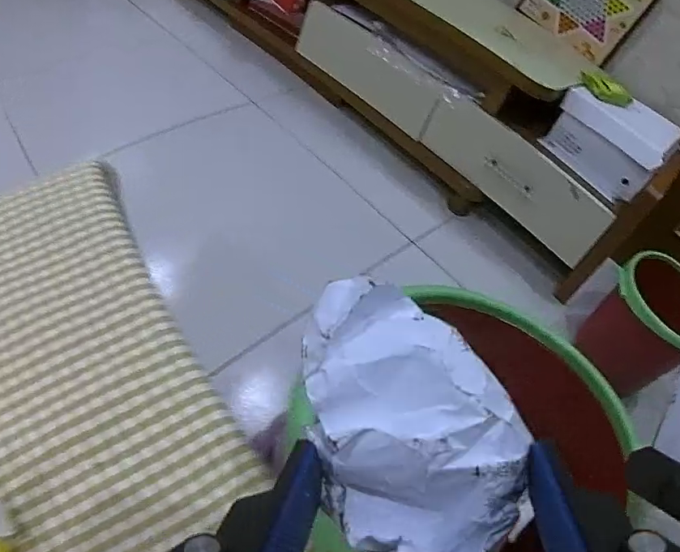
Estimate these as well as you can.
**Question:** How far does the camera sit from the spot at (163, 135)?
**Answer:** Approximately 112.7 centimetres

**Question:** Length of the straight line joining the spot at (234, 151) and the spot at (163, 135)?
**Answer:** Approximately 18.7 centimetres

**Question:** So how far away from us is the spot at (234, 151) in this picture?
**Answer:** Approximately 114.9 centimetres

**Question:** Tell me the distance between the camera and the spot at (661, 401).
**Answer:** Approximately 99.7 centimetres

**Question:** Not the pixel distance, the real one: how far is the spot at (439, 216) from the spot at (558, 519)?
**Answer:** Approximately 114.3 centimetres

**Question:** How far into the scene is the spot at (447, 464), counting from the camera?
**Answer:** Approximately 10.0 centimetres

